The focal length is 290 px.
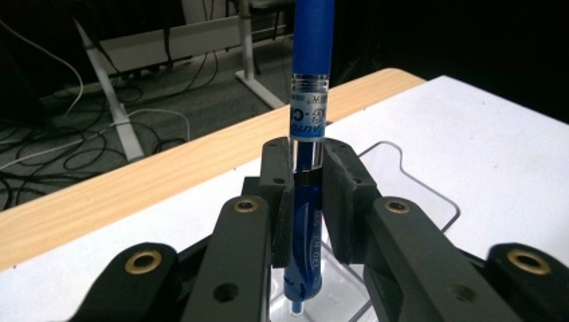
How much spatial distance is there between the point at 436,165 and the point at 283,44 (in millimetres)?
2129

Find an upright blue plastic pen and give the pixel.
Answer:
(310,113)

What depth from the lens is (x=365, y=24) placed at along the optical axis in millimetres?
1070

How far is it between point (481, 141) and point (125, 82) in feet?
6.35

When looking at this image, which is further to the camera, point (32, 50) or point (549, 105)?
point (32, 50)

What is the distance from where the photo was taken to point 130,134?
138.7cm

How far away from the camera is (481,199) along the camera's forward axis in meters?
0.29

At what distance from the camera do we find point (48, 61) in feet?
4.49

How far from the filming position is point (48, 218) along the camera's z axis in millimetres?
289

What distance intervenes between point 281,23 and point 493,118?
7.276 ft

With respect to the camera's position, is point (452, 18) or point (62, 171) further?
point (62, 171)

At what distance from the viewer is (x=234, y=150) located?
0.37 metres

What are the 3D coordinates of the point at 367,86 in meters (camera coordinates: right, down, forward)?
(0.138, -0.126, 0.489)

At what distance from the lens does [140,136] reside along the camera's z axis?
55.30 inches

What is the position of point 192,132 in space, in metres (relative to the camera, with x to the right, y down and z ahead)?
(-0.453, -0.143, 1.432)

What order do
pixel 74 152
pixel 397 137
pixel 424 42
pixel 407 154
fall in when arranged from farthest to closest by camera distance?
pixel 74 152 → pixel 424 42 → pixel 397 137 → pixel 407 154

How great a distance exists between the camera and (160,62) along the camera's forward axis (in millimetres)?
1364

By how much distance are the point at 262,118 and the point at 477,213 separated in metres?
0.28
